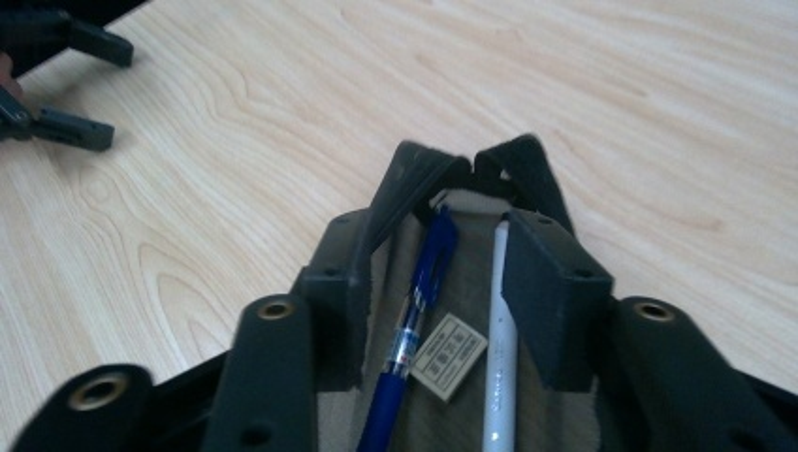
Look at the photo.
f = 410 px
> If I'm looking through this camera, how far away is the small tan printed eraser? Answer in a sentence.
The depth of the small tan printed eraser is 180 millimetres.
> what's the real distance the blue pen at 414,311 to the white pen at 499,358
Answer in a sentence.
Going straight from the blue pen at 414,311 to the white pen at 499,358 covers 43 millimetres.
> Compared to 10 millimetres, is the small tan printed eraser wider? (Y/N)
Y
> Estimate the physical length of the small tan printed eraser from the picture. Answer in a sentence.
From one end to the other, the small tan printed eraser is roughly 32 millimetres.
